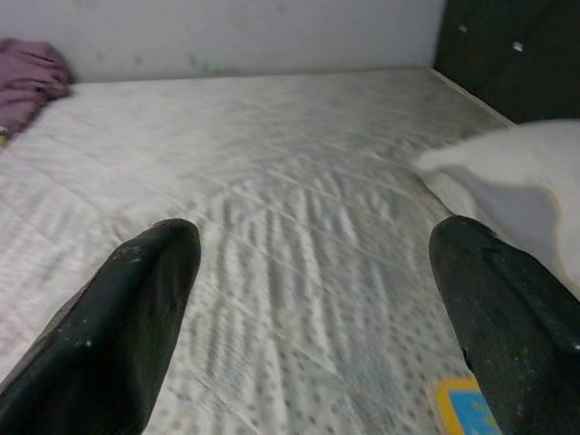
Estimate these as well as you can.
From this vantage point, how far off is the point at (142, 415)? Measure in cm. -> 7.0 centimetres
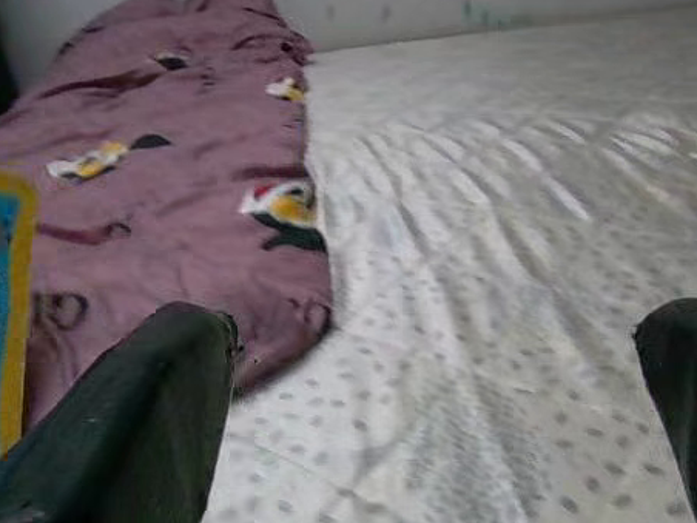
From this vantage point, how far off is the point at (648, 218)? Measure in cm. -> 47.5 centimetres
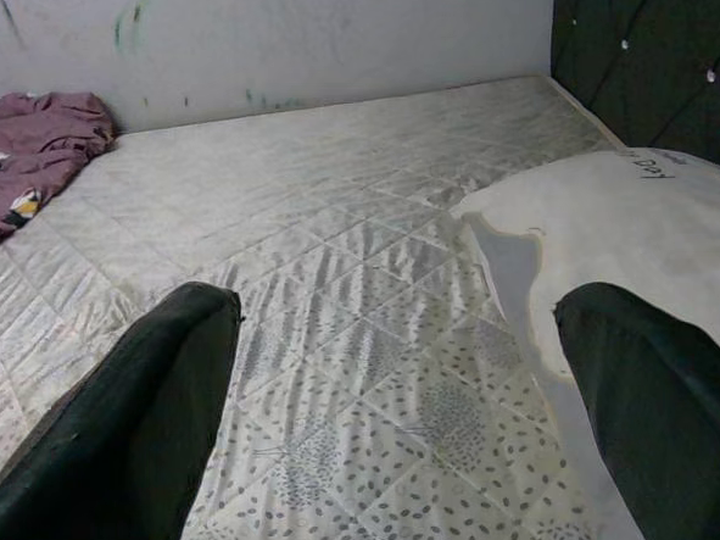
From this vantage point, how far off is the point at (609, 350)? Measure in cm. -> 8.6 centimetres
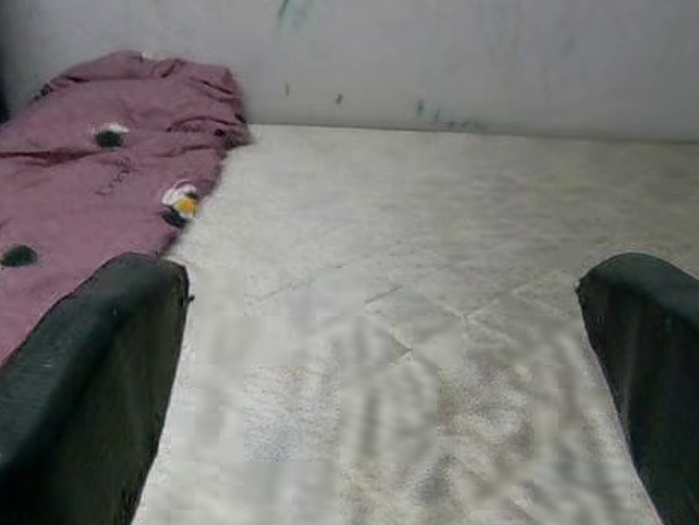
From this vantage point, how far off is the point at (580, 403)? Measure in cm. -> 66.1 centimetres
